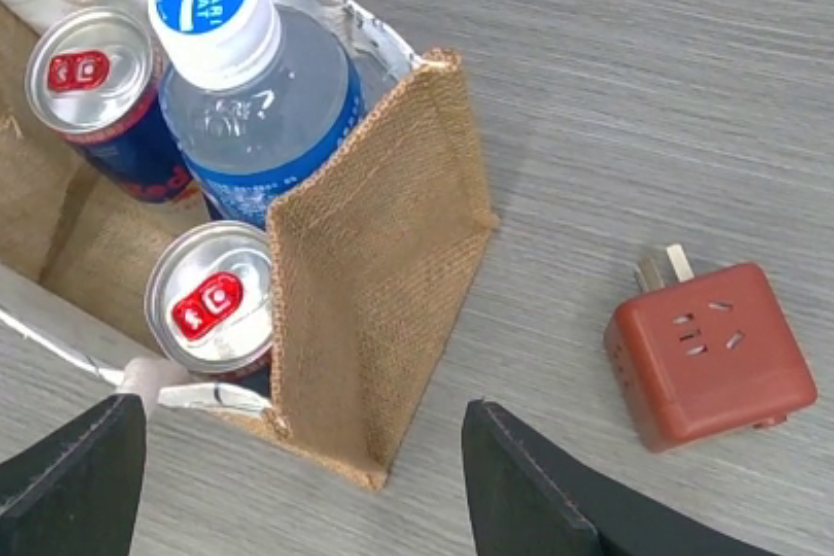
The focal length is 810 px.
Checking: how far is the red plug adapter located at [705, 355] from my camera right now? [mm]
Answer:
293 mm from the camera.
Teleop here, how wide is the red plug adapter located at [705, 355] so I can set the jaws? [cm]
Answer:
Maybe 6.3 cm.
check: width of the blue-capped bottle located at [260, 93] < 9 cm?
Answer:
Yep.
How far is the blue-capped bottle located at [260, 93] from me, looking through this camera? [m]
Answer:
Around 0.220 m.
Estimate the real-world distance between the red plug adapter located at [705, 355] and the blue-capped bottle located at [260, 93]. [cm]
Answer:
About 18.9 cm.
